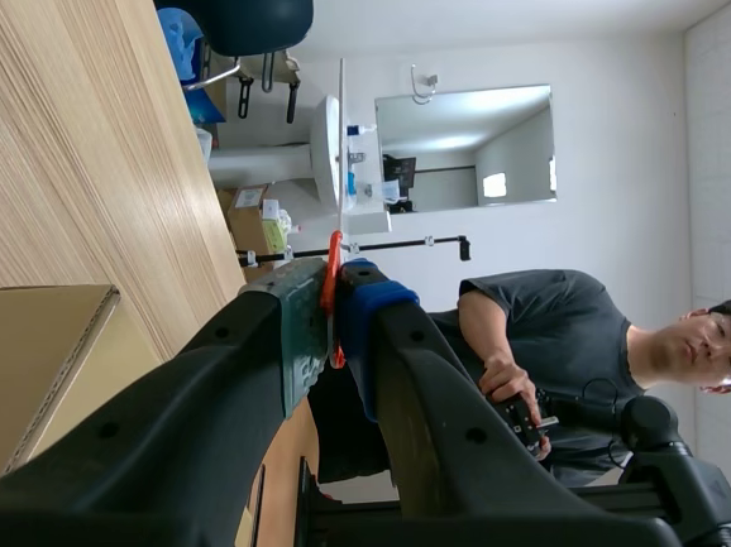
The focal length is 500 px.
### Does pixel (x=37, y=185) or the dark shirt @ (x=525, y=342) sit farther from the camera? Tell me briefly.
It's the dark shirt @ (x=525, y=342).

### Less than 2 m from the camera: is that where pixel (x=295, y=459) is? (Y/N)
Y

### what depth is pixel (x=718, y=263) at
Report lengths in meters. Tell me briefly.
Close to 2.349 m.

